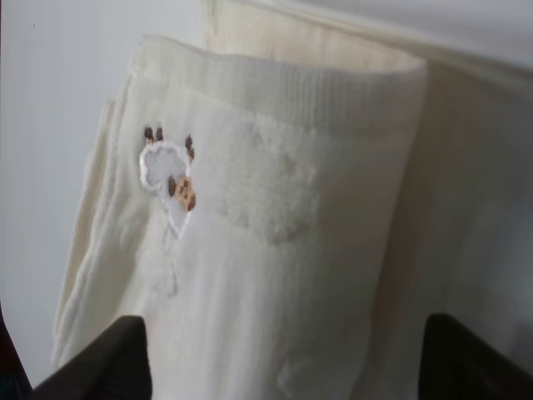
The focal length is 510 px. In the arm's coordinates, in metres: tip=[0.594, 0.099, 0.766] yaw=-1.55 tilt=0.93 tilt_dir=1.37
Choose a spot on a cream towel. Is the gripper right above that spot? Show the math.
Cream towel: at (275, 251)
Where the gripper would land: (278, 327)
Error right in the image ≈ -0.001 m
Error up in the image ≈ 0.019 m
Image right, in the arm's axes = (cos(yaw), sin(yaw)) = (cos(-1.55), sin(-1.55)) = (0.021, -1.000)
Image up, in the arm's axes = (-sin(yaw), cos(yaw)) = (1.000, 0.021)
Move = error right · image right + error up · image up = -0.001 · (0.021, -1.000) + 0.019 · (1.000, 0.021) = (0.019, 0.001) m
Target = tip + move = (0.594, 0.099) + (0.019, 0.001) = (0.613, 0.100) m
Length of the move = √(0.019² + 0.001²) = 0.019 m
Lined up (within 0.02 m)? 0.019 < 0.02, so yes
